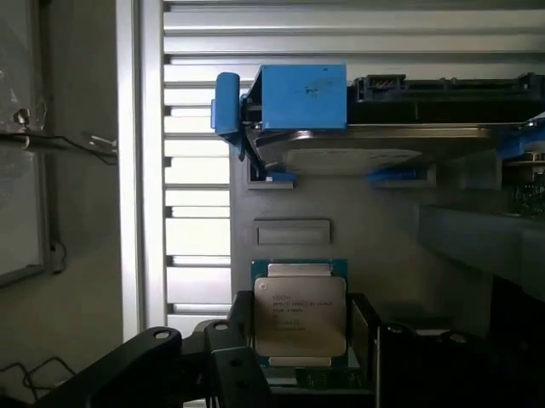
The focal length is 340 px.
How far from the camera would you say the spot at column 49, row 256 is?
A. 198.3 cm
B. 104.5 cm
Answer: B. 104.5 cm
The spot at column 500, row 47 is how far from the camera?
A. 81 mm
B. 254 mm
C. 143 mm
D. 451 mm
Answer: B. 254 mm
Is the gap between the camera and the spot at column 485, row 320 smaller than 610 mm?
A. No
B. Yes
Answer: B. Yes
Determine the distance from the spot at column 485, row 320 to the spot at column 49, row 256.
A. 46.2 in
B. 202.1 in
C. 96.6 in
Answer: A. 46.2 in
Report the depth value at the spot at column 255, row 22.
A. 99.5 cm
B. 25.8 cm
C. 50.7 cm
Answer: B. 25.8 cm
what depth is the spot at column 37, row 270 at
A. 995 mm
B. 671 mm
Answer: A. 995 mm
